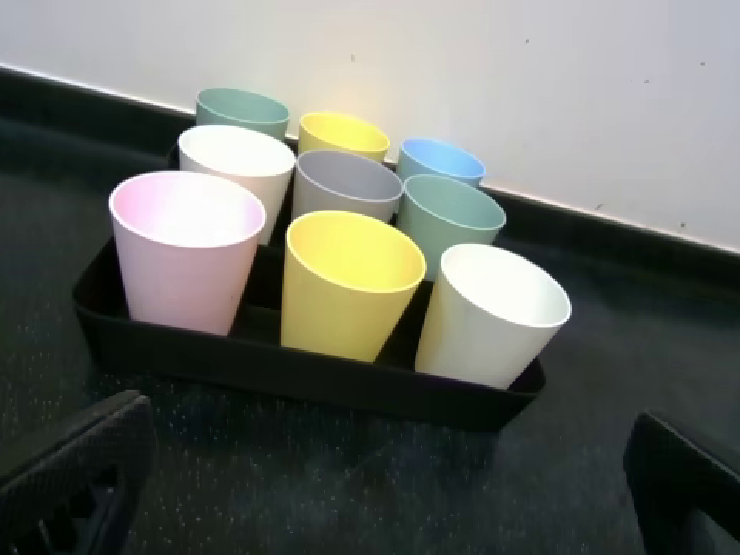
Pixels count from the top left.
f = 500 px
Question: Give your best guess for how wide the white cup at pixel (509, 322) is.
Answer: Best guess: 0.072 m.

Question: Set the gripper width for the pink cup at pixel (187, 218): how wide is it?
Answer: roughly 0.069 m

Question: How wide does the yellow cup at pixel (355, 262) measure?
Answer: 0.071 m wide.

